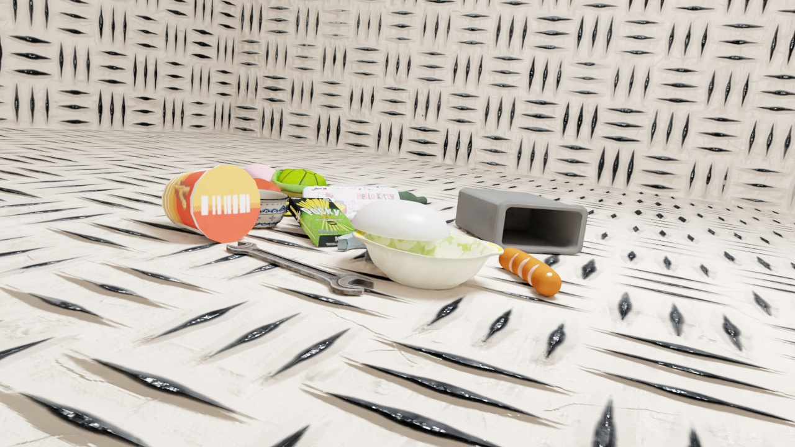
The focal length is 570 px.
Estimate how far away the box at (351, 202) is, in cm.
114.1
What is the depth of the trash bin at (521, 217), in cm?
117.8
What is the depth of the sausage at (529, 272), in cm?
87.1
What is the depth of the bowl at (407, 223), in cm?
85.6
